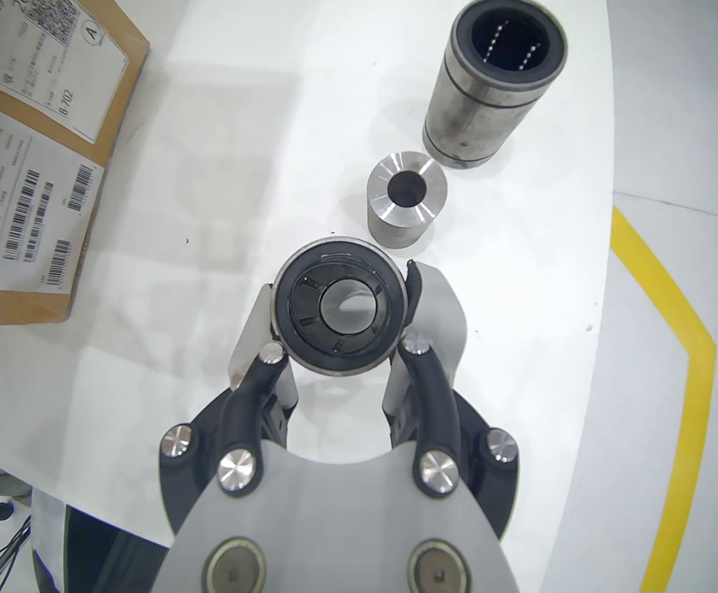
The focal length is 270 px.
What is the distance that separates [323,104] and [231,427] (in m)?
0.20

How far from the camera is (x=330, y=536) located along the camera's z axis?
0.05 m

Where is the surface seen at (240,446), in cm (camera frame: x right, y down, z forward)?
(-2.6, 3.8, 6.2)

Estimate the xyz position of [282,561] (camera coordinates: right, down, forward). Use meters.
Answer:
(-0.012, 0.050, 0.045)

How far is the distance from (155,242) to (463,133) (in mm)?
214

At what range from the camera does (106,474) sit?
18.1 centimetres

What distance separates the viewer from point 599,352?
69.3 cm

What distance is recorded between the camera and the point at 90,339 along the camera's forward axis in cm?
18.9

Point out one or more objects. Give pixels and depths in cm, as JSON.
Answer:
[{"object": "black-faced round bearing", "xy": [313, 337], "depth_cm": 10.4}]

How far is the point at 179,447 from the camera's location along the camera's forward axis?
2.72 inches

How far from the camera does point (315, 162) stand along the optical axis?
182mm

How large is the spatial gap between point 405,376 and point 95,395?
23.5 centimetres

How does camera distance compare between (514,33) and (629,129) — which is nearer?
(514,33)

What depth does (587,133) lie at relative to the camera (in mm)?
164

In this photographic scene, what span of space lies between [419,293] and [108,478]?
0.852ft

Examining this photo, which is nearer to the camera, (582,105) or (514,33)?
(514,33)

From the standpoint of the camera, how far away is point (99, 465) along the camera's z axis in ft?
0.60

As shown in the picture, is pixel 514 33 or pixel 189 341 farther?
pixel 189 341
